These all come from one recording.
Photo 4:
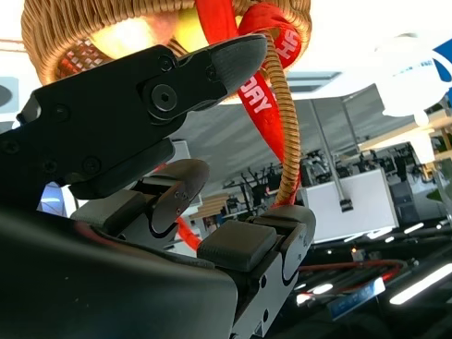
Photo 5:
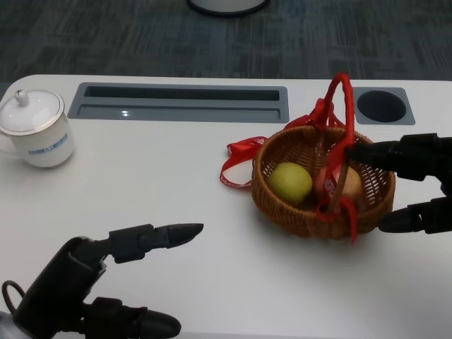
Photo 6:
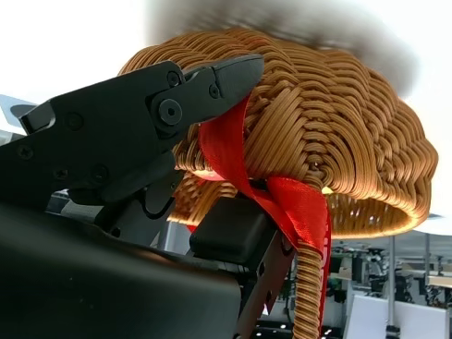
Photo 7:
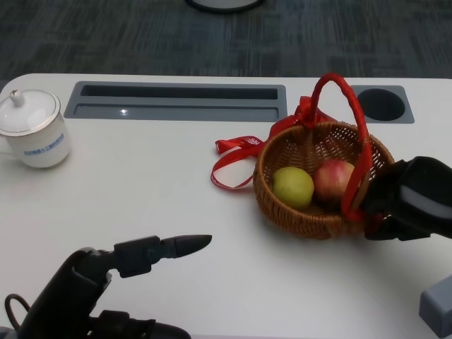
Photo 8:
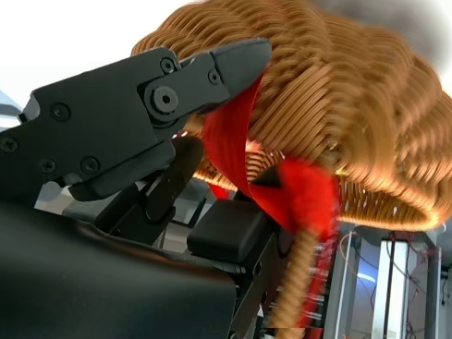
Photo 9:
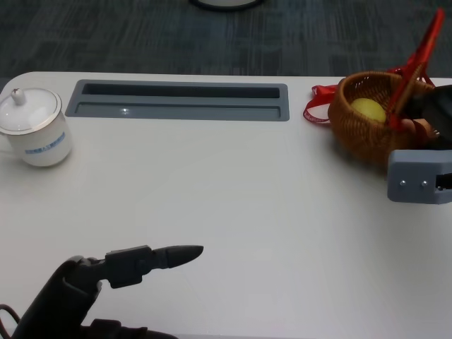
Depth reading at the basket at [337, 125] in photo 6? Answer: 0.14 m.
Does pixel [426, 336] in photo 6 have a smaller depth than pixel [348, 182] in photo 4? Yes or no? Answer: Yes.
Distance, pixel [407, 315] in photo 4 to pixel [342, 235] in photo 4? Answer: 3.06 m.
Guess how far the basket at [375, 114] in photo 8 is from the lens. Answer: 0.13 m.
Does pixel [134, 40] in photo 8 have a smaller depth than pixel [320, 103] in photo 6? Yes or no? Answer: No.
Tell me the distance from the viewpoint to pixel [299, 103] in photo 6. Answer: 0.14 m.
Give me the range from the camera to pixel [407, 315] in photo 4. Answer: 3.89 m.
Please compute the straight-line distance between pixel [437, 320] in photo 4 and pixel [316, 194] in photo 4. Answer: 3.00 m.
